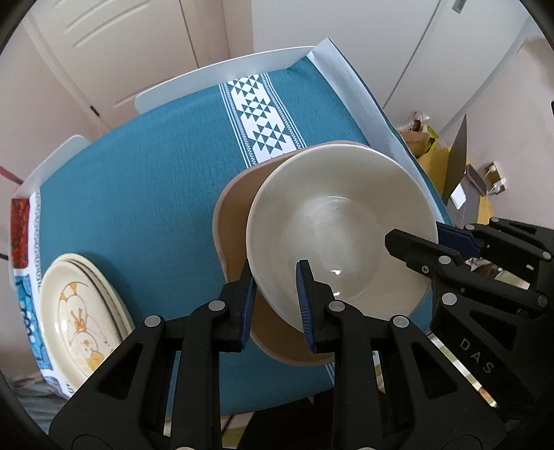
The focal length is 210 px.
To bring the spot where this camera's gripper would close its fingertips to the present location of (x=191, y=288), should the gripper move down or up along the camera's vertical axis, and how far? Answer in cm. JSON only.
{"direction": "down", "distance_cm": 3.3}

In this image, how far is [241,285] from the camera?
0.096 m

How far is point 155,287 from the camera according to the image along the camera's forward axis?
0.624ft

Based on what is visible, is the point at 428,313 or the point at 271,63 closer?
the point at 428,313

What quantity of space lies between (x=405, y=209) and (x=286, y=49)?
10.63 inches

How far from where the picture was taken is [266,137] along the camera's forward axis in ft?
0.791

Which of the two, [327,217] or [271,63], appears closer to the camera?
[327,217]

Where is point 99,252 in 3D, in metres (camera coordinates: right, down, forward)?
(-0.226, 0.042, 0.199)

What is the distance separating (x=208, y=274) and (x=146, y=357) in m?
0.151

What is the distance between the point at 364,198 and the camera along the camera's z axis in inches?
6.20

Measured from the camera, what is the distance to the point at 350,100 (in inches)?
9.03

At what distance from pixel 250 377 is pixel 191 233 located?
15.9 cm

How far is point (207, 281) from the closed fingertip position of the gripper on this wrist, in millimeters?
96

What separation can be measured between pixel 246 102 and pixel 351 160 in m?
0.189

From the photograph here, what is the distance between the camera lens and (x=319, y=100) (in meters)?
0.257

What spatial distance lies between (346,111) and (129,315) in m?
0.366

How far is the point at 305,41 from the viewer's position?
0.329m

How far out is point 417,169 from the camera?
0.177m

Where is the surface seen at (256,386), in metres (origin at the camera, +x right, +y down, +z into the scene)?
(-0.021, 0.164, 0.162)

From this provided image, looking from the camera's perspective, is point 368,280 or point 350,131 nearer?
point 368,280

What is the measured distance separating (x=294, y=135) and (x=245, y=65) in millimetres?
135

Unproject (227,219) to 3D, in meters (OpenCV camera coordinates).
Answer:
(-0.036, 0.000, 0.152)

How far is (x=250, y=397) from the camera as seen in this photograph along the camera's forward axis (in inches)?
6.23

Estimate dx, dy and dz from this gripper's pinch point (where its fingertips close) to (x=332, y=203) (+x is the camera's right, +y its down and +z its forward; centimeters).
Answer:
(4.3, -4.8, 3.3)

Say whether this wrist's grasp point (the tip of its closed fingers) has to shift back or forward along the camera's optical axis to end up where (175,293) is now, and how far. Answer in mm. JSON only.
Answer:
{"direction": "forward", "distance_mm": 58}
